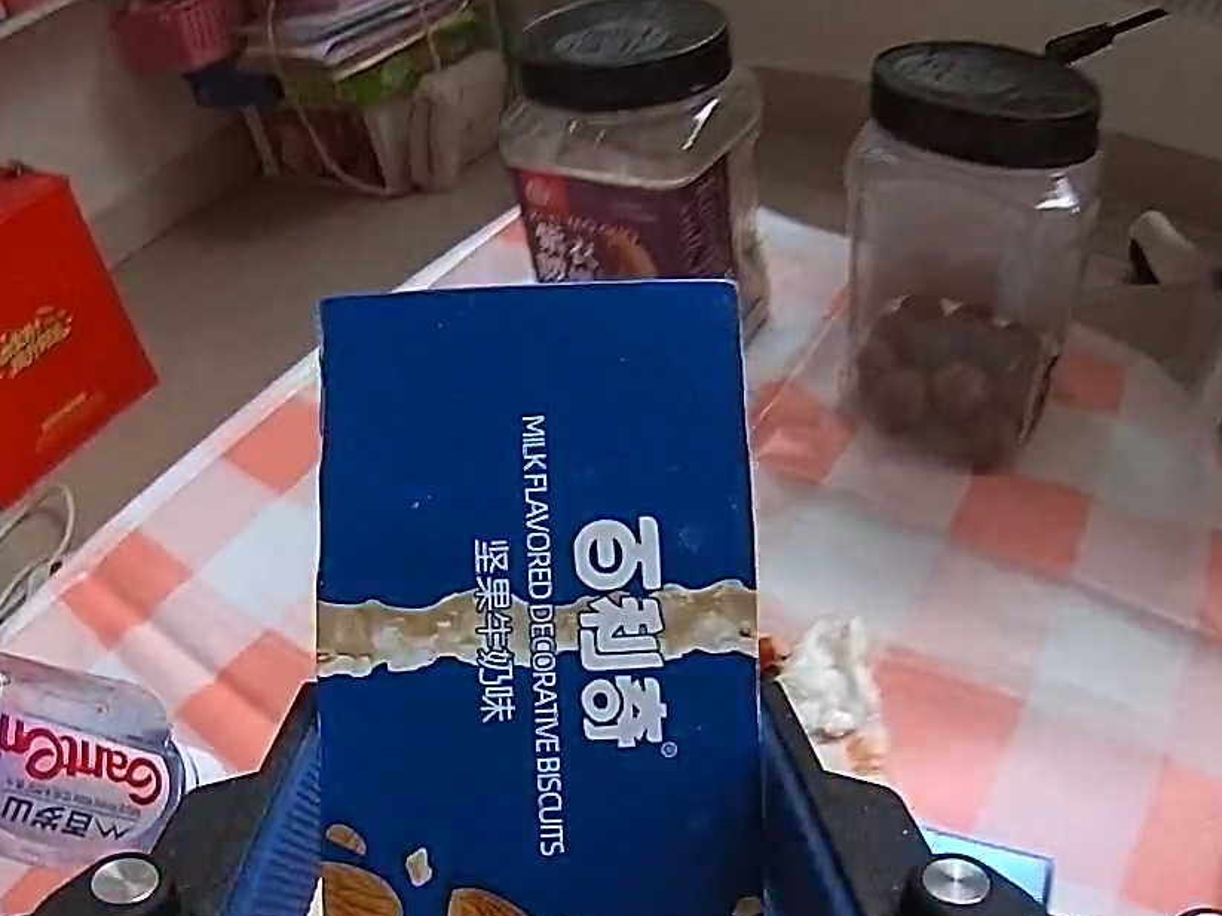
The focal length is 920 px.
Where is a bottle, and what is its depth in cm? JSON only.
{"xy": [64, 787], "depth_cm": 16.5}
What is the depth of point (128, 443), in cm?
95.2
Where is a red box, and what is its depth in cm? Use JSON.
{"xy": [6, 318], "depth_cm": 83.7}
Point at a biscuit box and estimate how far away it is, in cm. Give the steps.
Position in the image: (533, 579)
Endpoints: (317, 664), (755, 656)
Span in pixels = √((755 - 317)² + (664 - 656)²) = 438 px
Physical span ≈ 5.3 cm
Distance from the camera = focal length × physical span / span in pixels = 920 × 5.3 / 438 = 11.1 cm
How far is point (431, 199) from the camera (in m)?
1.25
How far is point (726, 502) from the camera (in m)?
0.11
